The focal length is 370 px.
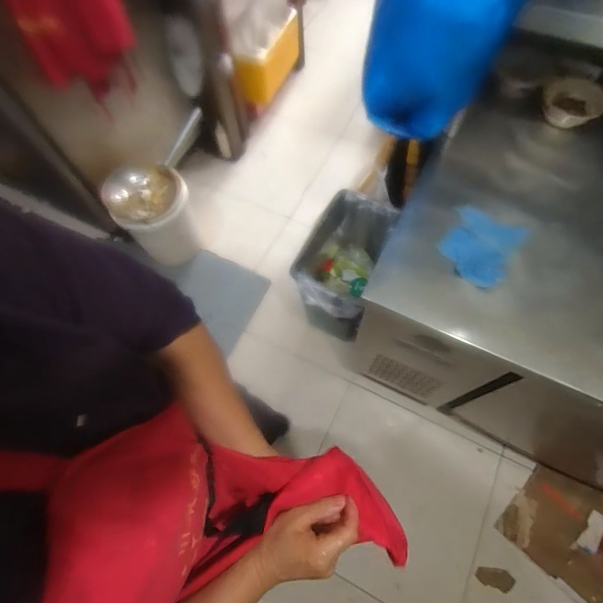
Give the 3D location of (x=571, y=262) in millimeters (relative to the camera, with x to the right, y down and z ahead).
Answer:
(587, -86, 800)

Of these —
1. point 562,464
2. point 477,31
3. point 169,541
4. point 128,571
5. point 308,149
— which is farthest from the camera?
point 308,149

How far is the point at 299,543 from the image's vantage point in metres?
0.420

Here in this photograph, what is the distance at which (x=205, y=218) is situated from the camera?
5.221ft

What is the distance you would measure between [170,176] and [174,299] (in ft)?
3.835

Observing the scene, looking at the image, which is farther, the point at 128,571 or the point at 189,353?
the point at 189,353

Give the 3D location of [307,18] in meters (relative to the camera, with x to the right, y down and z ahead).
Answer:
(0.035, -1.803, 2.340)

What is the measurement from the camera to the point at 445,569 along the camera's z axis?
1.195 meters

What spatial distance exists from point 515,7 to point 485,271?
44.7 centimetres

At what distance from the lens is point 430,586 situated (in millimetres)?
1176

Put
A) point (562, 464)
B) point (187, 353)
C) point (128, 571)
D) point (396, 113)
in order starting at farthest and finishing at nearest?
1. point (562, 464)
2. point (396, 113)
3. point (187, 353)
4. point (128, 571)

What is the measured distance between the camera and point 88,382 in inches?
9.68

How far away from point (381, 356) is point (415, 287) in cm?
36.1

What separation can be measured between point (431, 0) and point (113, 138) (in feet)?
3.884

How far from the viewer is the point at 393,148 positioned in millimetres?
1304

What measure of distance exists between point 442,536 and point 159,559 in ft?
4.121

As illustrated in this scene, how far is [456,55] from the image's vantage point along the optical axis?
2.151 feet

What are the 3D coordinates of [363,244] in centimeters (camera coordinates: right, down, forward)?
(22.4, -20.5, 131.8)

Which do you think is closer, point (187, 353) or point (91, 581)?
point (91, 581)

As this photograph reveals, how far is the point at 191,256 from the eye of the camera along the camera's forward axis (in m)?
1.601

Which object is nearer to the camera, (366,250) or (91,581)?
(91,581)

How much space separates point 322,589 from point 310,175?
1764 mm

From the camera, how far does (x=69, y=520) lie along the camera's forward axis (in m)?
0.224
